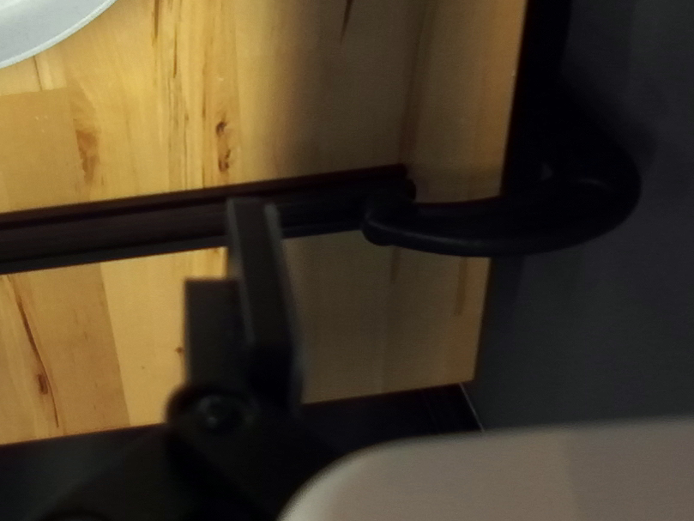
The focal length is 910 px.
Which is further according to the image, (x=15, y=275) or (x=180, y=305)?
(x=180, y=305)

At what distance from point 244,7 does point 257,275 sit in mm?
260

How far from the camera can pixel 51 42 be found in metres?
0.326

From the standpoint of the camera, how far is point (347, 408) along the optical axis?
1.818 feet

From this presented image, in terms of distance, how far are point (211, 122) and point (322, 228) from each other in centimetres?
7.1

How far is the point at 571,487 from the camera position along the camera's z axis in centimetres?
7.8

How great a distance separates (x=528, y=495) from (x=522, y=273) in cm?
53.0

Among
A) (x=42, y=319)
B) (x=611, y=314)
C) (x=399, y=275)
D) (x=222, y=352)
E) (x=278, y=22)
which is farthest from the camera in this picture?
(x=611, y=314)

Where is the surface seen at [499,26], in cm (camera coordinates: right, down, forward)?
(6.1, -9.6, 39.4)

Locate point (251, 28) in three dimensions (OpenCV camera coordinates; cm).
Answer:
(-3.8, -9.3, 36.5)

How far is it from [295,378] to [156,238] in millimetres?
301

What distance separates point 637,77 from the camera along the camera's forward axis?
1.540 ft

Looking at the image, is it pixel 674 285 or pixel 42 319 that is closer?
pixel 42 319

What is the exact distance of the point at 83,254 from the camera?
394 millimetres

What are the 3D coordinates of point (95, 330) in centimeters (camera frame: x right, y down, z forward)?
(-12.6, 3.5, 44.4)

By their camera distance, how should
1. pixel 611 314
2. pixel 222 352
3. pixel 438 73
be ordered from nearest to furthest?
pixel 222 352 → pixel 438 73 → pixel 611 314

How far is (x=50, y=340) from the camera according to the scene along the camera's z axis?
1.445 feet

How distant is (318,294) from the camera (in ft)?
1.514

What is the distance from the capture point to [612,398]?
534 mm

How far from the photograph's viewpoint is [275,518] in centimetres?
8.7

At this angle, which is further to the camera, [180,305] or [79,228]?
[180,305]

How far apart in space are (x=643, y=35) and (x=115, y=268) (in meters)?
0.270

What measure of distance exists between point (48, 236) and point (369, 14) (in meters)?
0.164
